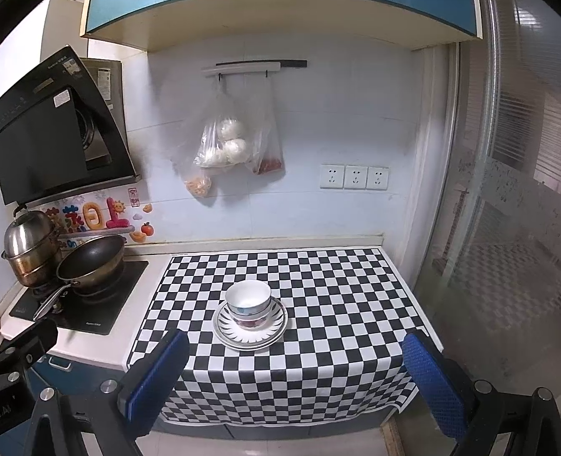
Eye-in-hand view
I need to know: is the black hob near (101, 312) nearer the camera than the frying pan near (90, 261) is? yep
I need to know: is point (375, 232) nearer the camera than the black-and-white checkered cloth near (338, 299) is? nope
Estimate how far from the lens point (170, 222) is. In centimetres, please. 104.2 cm from the camera.
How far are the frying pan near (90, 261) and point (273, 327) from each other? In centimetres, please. 84.4 cm
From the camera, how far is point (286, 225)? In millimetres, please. Roughly 1062 mm.
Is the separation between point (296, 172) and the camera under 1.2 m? yep
